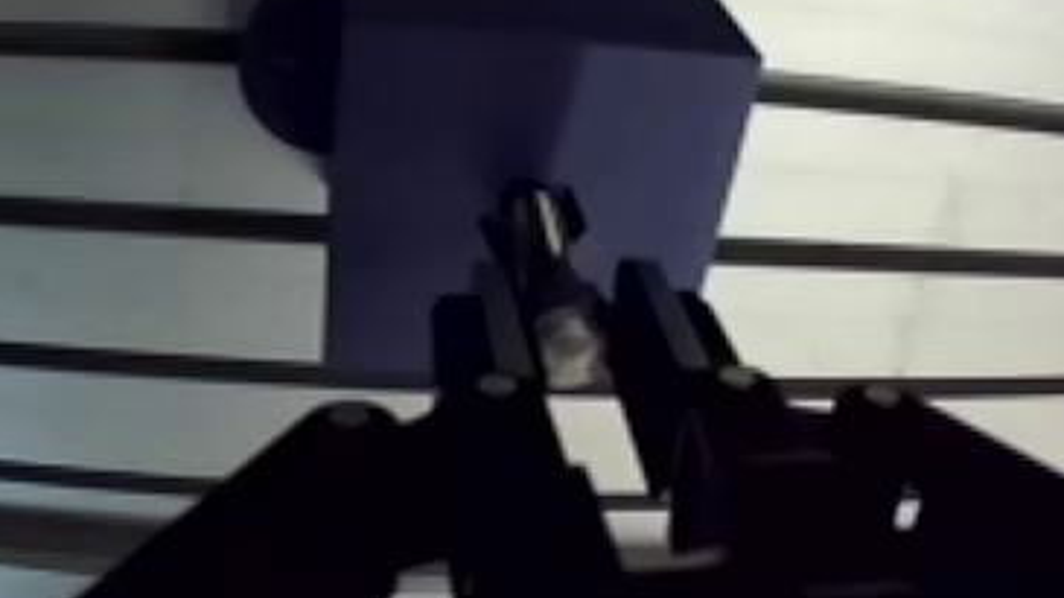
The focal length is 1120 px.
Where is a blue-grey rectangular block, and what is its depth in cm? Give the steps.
Location: (549, 59)
Endpoints: (337, 144), (733, 163)
Size in pixels = √((733 − 337)² + (163 − 144)²) = 396 px
Real size ≈ 7.3 cm
Distance = focal length × real size ÷ size in pixels = 1120 × 7.3 ÷ 396 = 20.6 cm
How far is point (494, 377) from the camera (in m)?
0.137
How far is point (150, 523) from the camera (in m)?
0.351
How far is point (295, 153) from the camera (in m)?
0.278
